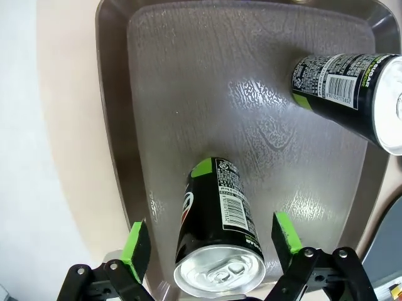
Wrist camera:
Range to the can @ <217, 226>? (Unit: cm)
12.1 cm
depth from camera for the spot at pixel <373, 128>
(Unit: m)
0.084 m
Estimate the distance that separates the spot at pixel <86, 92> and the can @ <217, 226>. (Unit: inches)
6.7 in
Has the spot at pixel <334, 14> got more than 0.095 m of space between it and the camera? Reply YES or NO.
YES
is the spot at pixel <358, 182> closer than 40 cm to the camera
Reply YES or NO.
YES
